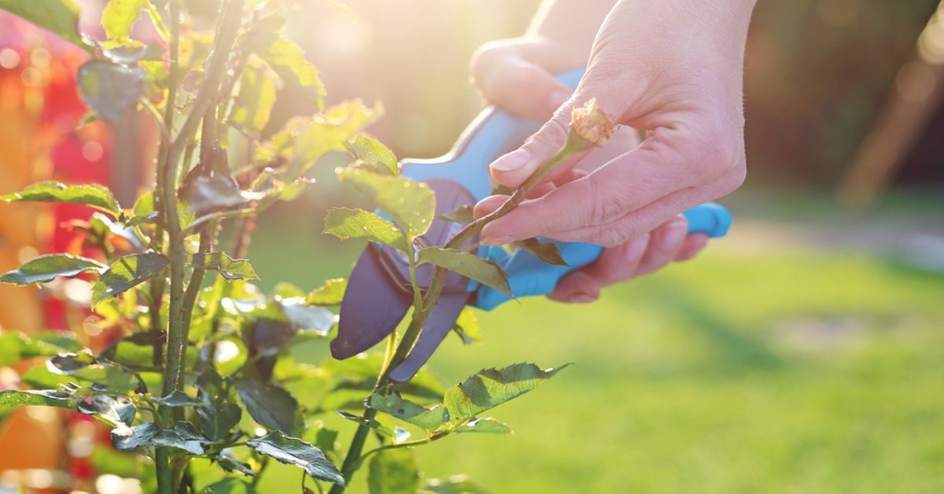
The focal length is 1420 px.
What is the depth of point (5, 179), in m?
0.866
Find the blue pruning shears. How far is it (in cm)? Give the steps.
Location: (459, 189)
Opposite edges: (331, 343), (717, 204)
Apparent size = sqrt((717 - 331)**2 + (343 - 204)**2) = 410 px
Actual size ~ 17.6 cm
Distance from the camera = focal length * actual size / apparent size = 1420 * 17.6 / 410 = 61.0 cm
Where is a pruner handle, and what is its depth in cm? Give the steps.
Location: (579, 257)
Opposite edges: (478, 289), (730, 213)
Apparent size = sqrt((730 - 478)**2 + (289 - 213)**2) = 263 px
Actual size ~ 11.8 cm
Distance from the camera = focal length * actual size / apparent size = 1420 * 11.8 / 263 = 63.7 cm
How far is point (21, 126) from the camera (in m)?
0.884
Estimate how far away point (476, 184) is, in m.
0.623
